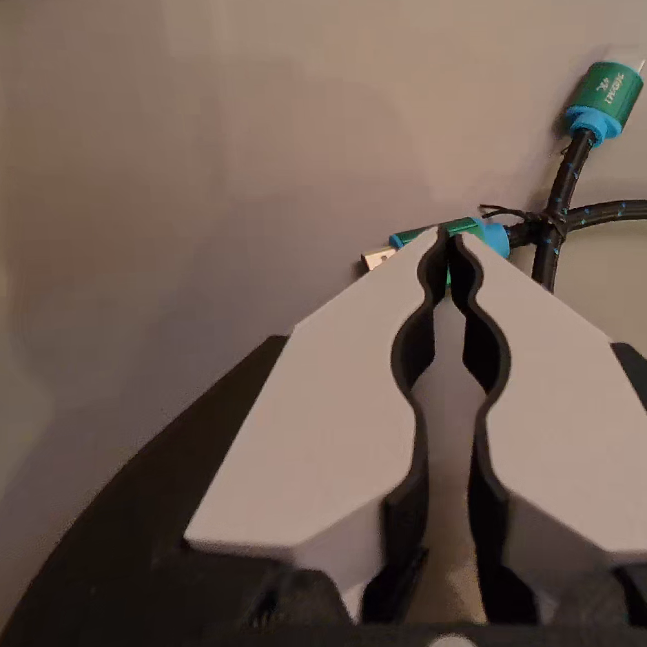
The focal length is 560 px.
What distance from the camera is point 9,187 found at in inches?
5.95

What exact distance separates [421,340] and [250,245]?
6.9cm

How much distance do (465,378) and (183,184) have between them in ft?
0.305

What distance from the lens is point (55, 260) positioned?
0.150m

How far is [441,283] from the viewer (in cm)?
12.4

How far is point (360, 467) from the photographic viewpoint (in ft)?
0.246

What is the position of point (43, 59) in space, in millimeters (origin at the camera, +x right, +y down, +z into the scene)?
(-67, -67, 156)

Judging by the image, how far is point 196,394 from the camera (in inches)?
5.88

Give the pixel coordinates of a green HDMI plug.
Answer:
(457, 227)

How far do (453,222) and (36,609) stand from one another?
0.405ft

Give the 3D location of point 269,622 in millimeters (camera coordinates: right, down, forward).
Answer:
(-4, 31, 64)

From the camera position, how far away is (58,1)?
159 mm

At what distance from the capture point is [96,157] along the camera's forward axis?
154 millimetres

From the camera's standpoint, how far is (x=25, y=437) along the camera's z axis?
0.145 meters
